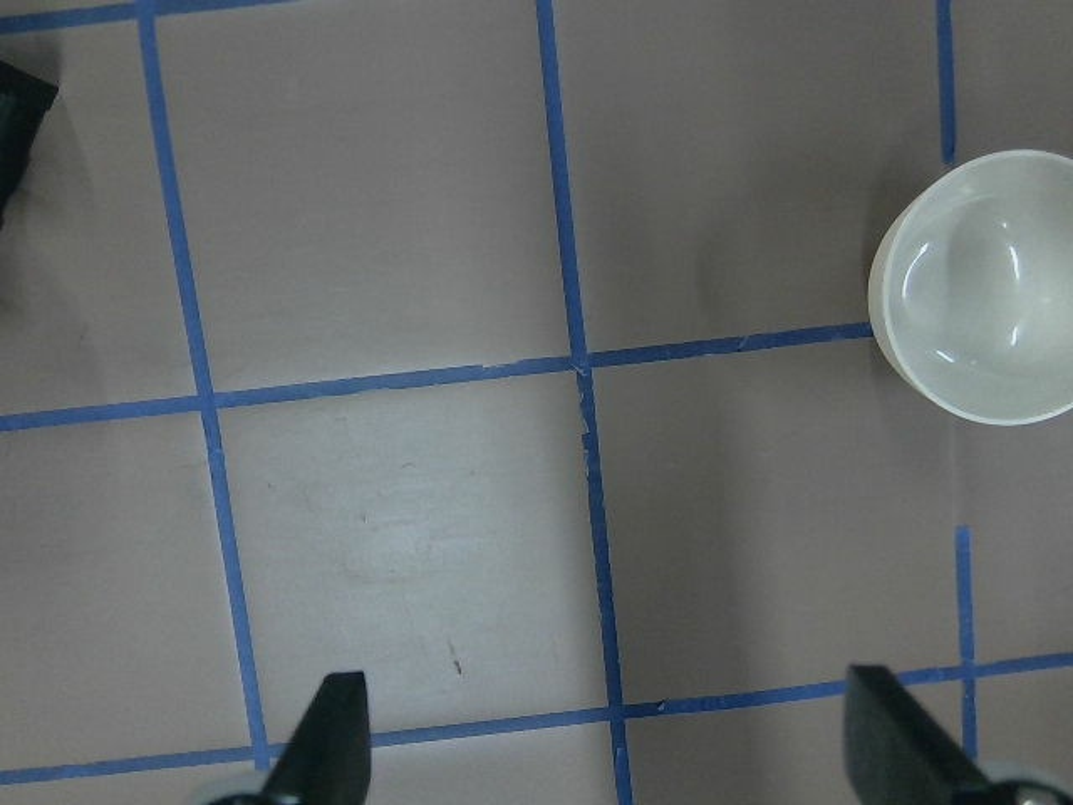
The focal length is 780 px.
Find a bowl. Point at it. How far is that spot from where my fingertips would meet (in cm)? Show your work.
Where the fingertips would meet: pixel (601, 684), depth: about 16.0 cm
Bowl: pixel (969, 284), depth: about 49.2 cm
Ahead = object depth - fingertip depth = 49.2 - 16.0 = 33.2 cm
Right of the fingertips: about 25.9 cm
Down from the fingertips: about -13.4 cm
Straight-line distance = sqrt(ahead^2 + right^2 + down^2) = sqrt(33.2^2 + 25.9^2 + (-13.4)^2) = 44.2 cm
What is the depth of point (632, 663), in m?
0.520
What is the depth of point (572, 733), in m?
0.525
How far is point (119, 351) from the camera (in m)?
0.487
